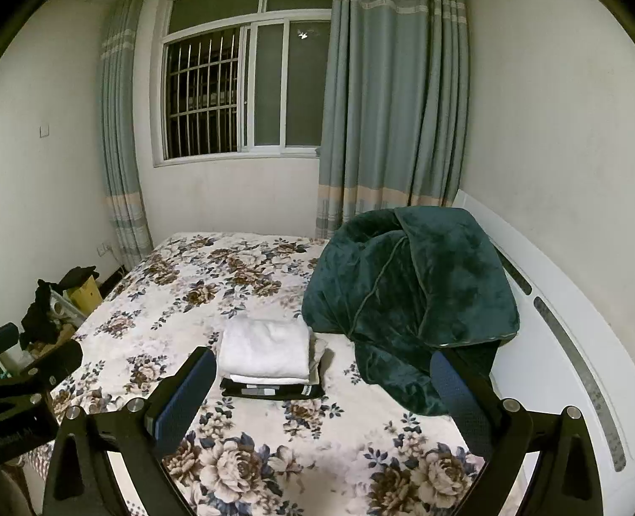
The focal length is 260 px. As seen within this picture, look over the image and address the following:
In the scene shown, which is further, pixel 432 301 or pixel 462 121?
pixel 462 121

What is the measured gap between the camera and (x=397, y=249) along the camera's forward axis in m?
0.877

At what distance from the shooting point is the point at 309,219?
65.24 inches

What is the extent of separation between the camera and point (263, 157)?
151.1 cm

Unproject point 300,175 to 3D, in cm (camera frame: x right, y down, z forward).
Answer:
(-10.5, -50.9, 153.4)

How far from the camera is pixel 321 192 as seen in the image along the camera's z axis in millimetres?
1457

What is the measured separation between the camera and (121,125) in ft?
4.125

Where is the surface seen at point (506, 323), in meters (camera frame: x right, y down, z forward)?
(0.588, 0.193, 0.629)

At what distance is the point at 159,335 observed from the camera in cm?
78.9

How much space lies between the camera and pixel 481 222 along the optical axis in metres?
1.010

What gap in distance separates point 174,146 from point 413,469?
227.8cm

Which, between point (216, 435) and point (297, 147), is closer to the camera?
point (216, 435)

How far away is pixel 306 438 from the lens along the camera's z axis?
1.768ft

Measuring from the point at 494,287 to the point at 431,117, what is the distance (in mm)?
970

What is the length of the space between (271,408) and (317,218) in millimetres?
1154

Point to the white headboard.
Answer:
(577,368)

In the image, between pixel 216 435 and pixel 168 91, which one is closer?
pixel 216 435

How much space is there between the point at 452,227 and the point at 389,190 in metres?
0.663
